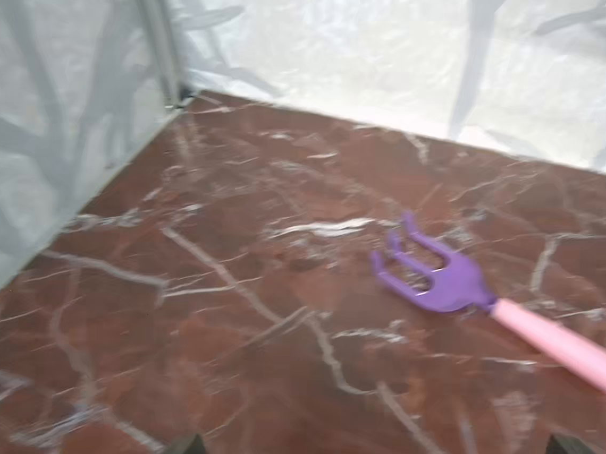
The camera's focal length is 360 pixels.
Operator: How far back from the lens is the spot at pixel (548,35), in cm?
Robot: about 37.5cm
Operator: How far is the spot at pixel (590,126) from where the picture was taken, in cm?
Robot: about 41.1cm
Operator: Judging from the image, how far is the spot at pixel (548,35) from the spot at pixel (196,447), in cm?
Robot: about 48.8cm
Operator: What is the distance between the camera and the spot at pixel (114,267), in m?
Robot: about 0.320m
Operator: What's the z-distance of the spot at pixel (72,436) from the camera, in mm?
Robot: about 234mm
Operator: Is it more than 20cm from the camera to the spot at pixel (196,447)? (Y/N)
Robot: N
